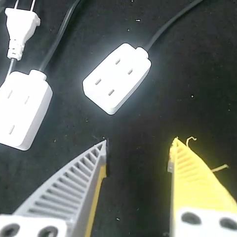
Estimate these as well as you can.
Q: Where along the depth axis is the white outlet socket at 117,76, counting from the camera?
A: Roughly 16.0 centimeters.
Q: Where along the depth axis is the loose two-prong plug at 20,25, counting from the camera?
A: Roughly 17.5 centimeters.
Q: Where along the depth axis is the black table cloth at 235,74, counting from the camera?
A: Roughly 19.3 centimeters.
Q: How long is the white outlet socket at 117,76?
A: Best guess, 5.6 centimeters.
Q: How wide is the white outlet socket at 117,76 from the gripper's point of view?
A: roughly 3.1 centimeters
